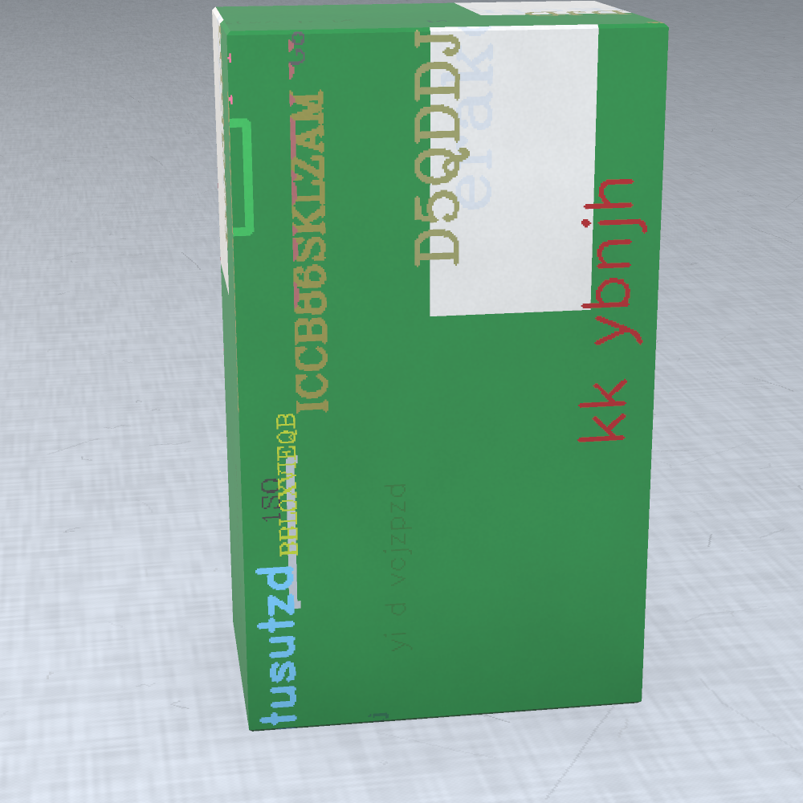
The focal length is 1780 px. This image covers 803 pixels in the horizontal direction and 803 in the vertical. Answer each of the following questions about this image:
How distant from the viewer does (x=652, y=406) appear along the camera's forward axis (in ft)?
1.30

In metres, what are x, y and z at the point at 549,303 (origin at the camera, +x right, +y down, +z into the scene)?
(0.032, -0.021, 0.386)

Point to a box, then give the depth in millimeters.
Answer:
(438,353), 385 millimeters

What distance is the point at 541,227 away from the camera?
1.248ft

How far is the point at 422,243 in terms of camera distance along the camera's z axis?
37.8 centimetres

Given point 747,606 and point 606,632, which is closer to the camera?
point 606,632

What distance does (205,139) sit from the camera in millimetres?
1234

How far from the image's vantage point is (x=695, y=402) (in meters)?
0.65

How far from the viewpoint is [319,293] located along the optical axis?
377mm

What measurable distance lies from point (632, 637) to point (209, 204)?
25.16 inches

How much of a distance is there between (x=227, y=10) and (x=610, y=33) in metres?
0.09

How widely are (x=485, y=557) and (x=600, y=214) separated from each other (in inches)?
3.19

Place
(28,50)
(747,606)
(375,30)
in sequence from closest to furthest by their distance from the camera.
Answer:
1. (375,30)
2. (747,606)
3. (28,50)

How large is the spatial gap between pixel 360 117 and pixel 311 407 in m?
0.06

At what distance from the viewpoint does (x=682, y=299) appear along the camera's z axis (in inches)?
31.17

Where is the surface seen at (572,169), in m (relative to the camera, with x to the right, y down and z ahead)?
(0.036, -0.049, 0.378)

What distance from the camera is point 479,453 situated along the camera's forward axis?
0.39m

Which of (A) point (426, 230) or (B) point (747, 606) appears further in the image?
(B) point (747, 606)
